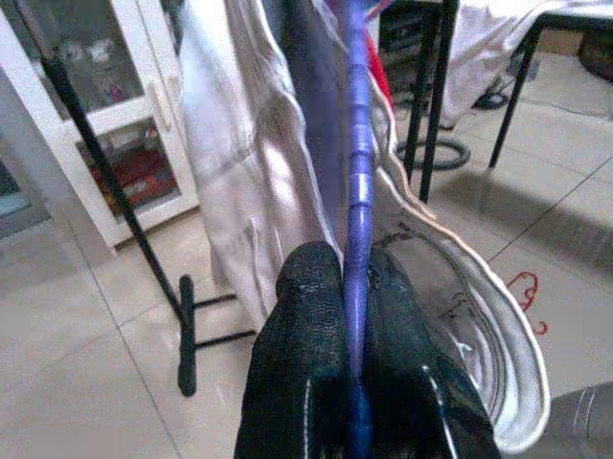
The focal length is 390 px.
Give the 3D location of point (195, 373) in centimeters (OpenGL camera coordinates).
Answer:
(-27.1, -34.1, -93.5)

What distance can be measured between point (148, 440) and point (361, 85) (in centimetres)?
95.0

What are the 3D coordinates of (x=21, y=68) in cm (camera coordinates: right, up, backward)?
(-66.6, 37.7, -90.5)

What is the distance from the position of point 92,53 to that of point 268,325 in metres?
1.25

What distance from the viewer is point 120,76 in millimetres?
1099

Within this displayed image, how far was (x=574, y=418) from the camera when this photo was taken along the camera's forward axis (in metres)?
0.36

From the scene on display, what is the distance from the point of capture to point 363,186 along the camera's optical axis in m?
0.09

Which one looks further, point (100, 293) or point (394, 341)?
point (100, 293)

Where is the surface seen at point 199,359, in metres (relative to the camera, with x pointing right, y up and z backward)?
(-0.269, -0.315, -0.961)

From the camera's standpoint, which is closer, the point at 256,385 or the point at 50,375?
the point at 256,385

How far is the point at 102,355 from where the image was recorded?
99.1 cm

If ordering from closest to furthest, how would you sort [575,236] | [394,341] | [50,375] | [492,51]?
1. [394,341]
2. [492,51]
3. [50,375]
4. [575,236]

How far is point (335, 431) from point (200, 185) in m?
0.14

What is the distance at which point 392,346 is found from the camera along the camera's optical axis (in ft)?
0.20

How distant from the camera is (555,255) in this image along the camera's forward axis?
46.31 inches

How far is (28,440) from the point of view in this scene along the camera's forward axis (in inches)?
33.65

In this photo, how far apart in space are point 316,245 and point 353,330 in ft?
0.07

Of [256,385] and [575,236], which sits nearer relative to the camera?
[256,385]

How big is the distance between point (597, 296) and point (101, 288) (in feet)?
4.57

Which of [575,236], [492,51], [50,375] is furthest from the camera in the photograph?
[575,236]

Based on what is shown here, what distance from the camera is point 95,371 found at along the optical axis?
95.9 centimetres

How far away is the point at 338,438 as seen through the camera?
0.203 feet

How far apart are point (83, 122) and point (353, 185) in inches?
28.58
